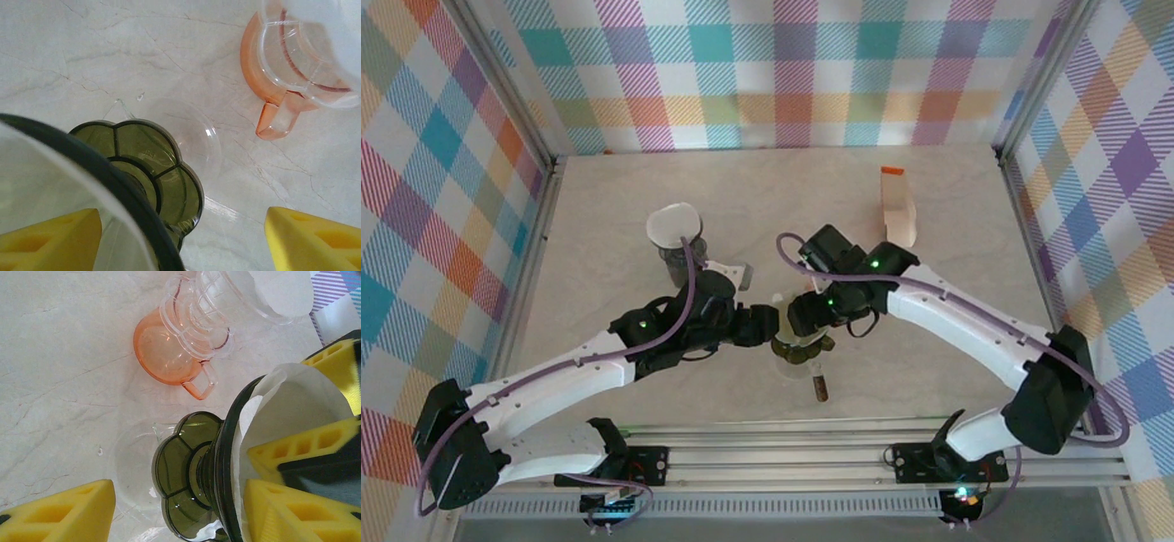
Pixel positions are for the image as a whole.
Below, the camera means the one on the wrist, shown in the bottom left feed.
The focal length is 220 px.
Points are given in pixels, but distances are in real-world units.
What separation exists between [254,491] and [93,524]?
0.057 meters

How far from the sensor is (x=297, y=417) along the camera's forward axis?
122 mm

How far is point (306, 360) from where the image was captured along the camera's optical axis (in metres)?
0.175

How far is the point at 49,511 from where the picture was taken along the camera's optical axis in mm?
70

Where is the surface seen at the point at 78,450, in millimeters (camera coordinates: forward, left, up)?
(228, 102, -44)

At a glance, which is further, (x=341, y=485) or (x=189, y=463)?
(x=189, y=463)

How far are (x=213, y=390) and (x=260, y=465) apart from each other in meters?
0.234

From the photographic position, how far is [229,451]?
3.40 inches

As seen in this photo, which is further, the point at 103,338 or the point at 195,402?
the point at 195,402

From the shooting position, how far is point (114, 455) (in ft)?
0.802

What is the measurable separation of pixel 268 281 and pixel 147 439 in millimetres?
199

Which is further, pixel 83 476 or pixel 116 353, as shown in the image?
pixel 116 353

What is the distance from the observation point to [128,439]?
25.7 cm

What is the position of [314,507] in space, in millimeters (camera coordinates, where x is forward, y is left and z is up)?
(69, -43, -31)

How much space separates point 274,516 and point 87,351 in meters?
0.253

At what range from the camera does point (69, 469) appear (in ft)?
0.722

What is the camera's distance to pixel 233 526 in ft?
0.269
